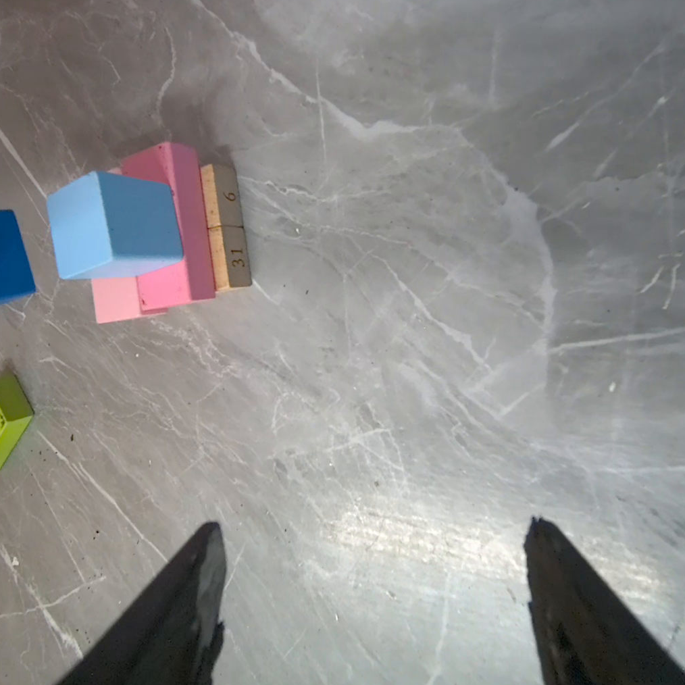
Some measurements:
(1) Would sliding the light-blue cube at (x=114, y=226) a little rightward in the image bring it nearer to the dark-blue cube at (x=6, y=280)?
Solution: no
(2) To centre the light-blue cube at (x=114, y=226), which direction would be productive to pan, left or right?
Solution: left
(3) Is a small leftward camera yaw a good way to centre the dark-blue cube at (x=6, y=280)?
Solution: yes
